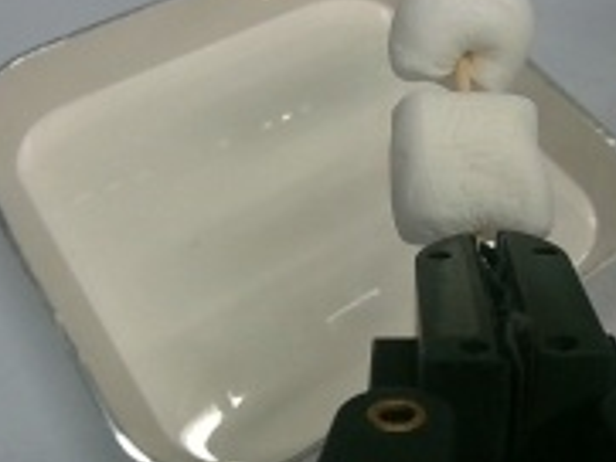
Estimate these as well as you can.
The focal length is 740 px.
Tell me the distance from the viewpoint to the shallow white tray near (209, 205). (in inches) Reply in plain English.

In this image, the depth of the shallow white tray near (209, 205) is roughly 8.6 in.

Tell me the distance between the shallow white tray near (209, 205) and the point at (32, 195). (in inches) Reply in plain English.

Going straight from the shallow white tray near (209, 205) to the point at (32, 195) covers 2.0 in.

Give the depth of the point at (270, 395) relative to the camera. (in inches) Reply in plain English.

Judging by eye, the point at (270, 395) is 7.3 in from the camera.

